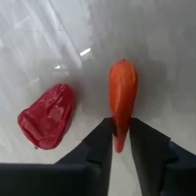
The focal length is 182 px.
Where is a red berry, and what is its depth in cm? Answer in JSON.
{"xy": [49, 114], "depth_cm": 10.2}
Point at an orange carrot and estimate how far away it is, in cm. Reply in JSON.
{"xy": [122, 98], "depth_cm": 9.5}
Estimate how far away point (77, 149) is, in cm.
6.8
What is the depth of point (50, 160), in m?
0.131
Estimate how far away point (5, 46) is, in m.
0.107
